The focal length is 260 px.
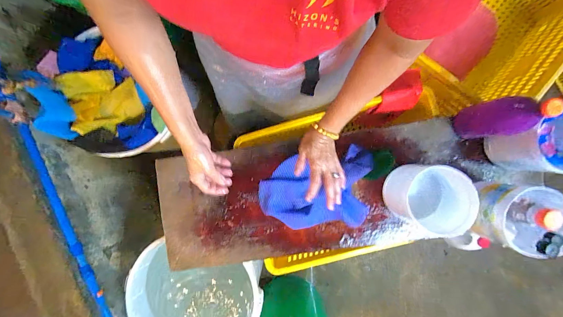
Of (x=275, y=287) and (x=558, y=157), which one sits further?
(x=275, y=287)

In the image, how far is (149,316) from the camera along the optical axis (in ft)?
2.93

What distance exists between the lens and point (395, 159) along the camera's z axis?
745mm

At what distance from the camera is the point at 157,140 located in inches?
33.88

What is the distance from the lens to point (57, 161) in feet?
2.95

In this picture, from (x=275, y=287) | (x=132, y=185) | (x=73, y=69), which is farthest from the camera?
(x=275, y=287)

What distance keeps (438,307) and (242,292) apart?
1043 millimetres

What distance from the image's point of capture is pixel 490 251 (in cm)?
125.7

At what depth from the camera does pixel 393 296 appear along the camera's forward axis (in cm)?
125.7

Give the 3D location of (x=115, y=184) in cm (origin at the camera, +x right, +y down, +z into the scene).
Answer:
(-69.5, 10.7, 110.2)

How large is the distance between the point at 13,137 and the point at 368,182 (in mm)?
1099

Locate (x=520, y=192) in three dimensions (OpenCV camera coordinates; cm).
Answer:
(50.3, 7.0, 55.3)

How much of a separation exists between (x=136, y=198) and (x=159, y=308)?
1.647 feet

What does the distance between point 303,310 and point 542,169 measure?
3.747ft

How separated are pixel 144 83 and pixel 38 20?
3.484ft

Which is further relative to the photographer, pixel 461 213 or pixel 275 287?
pixel 275 287

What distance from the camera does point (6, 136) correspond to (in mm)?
808

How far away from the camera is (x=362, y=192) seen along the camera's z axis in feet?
2.46

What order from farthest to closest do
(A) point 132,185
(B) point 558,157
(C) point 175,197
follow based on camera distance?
(A) point 132,185 > (C) point 175,197 > (B) point 558,157

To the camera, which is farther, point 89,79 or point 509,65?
point 509,65

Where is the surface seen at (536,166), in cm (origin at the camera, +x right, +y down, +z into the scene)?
(57.9, 1.8, 59.6)

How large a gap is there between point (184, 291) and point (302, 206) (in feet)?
1.92

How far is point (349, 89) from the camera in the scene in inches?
18.71
